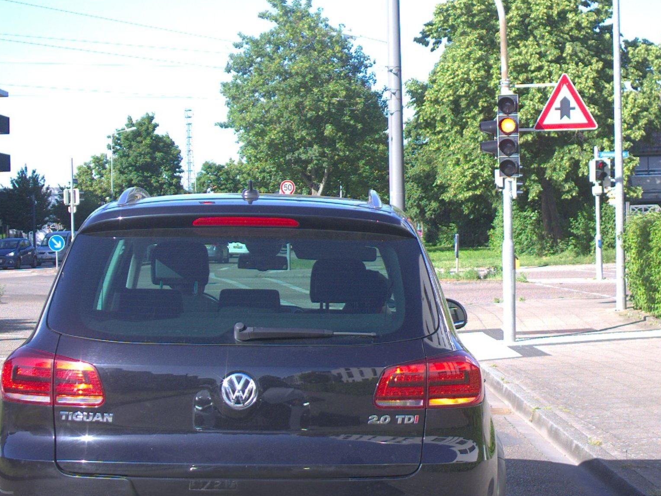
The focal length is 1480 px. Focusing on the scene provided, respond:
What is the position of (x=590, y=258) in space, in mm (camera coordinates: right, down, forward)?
(8636, 341, 49097)

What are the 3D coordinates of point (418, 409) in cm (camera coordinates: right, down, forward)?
(28, 52, 477)

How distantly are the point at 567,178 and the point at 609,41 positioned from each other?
5.17m

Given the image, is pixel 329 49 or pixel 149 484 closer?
pixel 149 484

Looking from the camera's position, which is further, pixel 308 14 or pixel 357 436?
pixel 308 14

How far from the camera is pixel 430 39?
52.7m

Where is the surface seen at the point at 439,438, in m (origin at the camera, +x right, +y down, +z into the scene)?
(0.36, 0.62, 4.82)

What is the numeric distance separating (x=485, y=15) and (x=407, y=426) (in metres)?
47.6

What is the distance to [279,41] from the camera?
68927 millimetres

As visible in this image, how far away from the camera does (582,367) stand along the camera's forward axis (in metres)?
15.5

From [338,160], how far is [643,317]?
45.8 m

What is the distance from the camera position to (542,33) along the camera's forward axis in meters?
50.3

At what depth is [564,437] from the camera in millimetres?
10934

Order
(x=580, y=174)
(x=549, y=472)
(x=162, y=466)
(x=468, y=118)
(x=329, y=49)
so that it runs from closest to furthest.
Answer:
(x=162, y=466) → (x=549, y=472) → (x=468, y=118) → (x=580, y=174) → (x=329, y=49)

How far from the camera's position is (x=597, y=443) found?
1010 cm

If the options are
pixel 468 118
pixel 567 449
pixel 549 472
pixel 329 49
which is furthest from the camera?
pixel 329 49

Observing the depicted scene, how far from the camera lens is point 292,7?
67926 mm

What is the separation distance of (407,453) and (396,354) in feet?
1.07

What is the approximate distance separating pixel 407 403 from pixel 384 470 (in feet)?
0.73

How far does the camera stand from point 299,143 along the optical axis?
67.8 metres

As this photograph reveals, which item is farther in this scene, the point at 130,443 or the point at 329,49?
the point at 329,49

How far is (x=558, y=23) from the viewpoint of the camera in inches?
1952

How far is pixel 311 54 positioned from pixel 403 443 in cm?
6411
